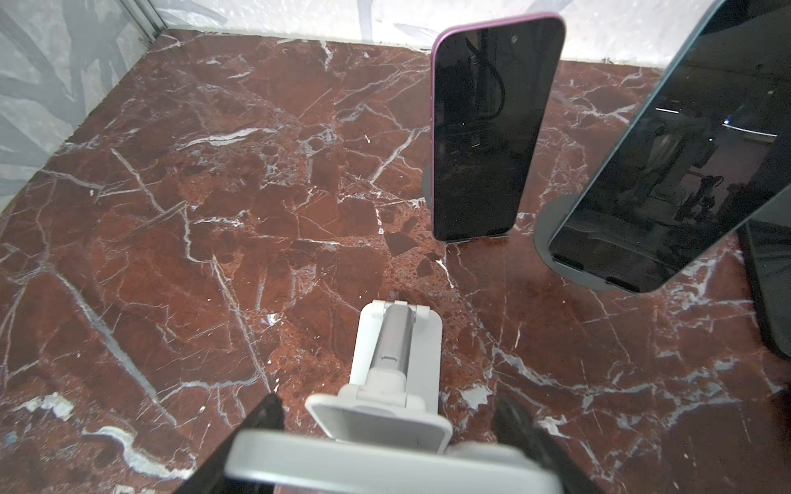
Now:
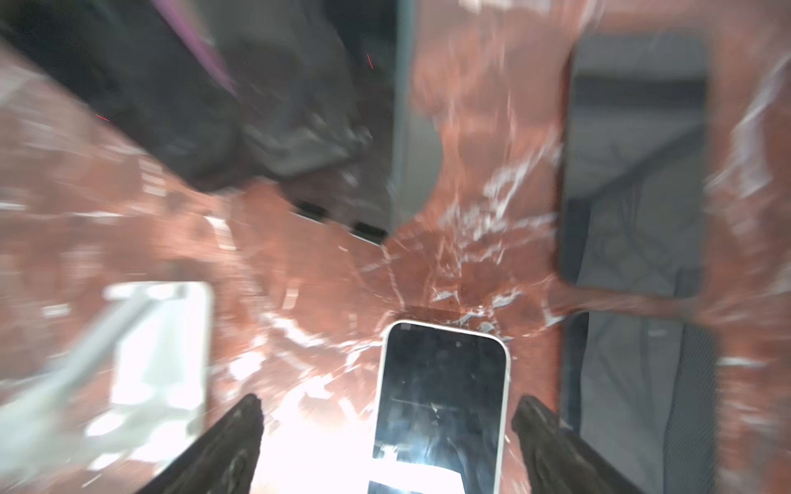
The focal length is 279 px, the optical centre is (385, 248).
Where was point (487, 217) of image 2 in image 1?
[691, 293]
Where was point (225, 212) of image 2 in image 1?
[445, 256]
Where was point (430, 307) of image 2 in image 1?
[656, 362]
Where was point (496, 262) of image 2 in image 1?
[708, 330]
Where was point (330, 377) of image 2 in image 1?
[565, 418]
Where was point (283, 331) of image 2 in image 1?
[515, 367]
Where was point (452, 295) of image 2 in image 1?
[675, 355]
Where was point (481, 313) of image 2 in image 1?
[706, 373]
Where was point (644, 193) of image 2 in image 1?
out of view
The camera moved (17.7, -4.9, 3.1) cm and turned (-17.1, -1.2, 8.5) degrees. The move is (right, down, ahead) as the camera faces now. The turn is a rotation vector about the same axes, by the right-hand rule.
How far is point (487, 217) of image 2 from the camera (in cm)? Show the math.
Match in image 1: (691, 293)
Lens distortion: small
Without the rotation = (691, 293) rotated by (17.1, 1.2, -8.5) degrees = (708, 161)
Parallax in x = 708 - 487 = 221 px
Pixels from centre = 708 - 385 = 323 px
Depth = (focal length * move right - pixels from centre * move ahead) / parallax = (279 * 17.7 - 323 * 3.1) / 221 = (4938.3 - 1001.3) / 221 = 3937 / 221 = 17.8 cm
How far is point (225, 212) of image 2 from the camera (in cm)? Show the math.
Match in image 1: (445, 256)
Lens distortion: small
Without the rotation = (445, 256) rotated by (17.1, 1.2, -8.5) degrees = (448, 161)
Parallax in x = 448 - 225 = 223 px
Pixels from centre = 448 - 385 = 63 px
Depth = (focal length * move right - pixels from centre * move ahead) / parallax = (279 * 17.7 - 63 * 3.1) / 223 = (4938.3 - 195.3) / 223 = 4743 / 223 = 21.3 cm
